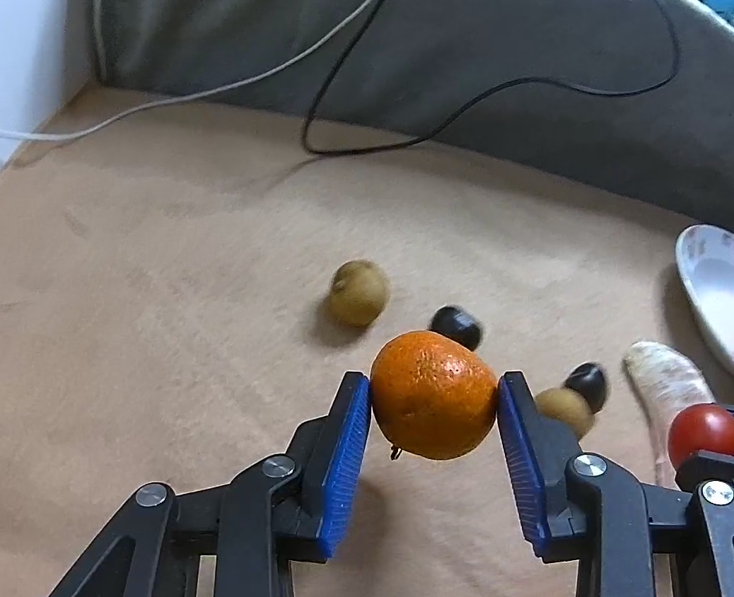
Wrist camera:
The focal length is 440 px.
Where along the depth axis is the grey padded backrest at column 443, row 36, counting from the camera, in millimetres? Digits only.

254

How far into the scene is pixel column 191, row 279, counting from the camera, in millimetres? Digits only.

193

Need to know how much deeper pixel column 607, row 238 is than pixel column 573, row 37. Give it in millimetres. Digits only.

45

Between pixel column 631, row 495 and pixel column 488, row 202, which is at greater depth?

pixel column 488, row 202

